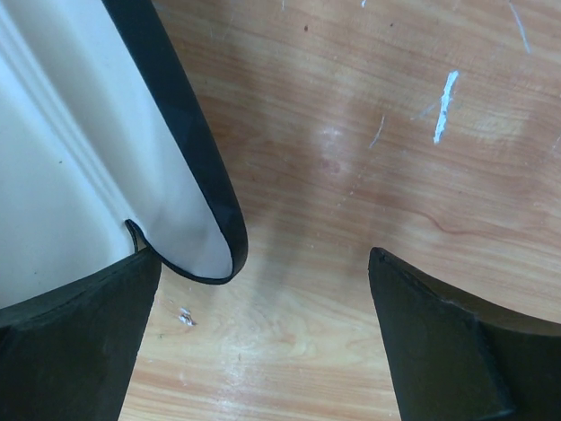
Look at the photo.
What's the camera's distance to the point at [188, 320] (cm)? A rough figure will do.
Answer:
The point at [188, 320] sits about 17 centimeters away.
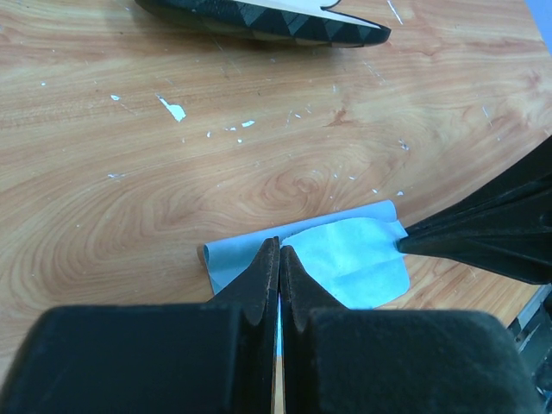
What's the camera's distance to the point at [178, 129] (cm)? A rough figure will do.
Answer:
The point at [178, 129] sits about 17 centimeters away.
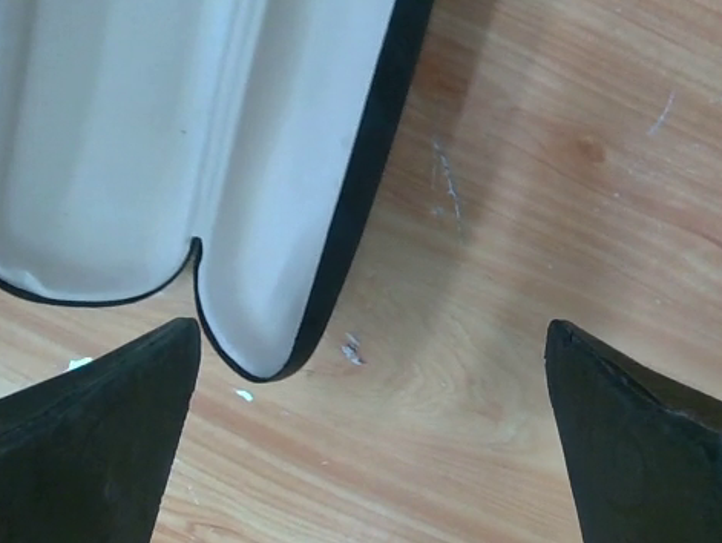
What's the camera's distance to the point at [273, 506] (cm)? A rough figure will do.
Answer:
The point at [273, 506] sits about 23 centimeters away.
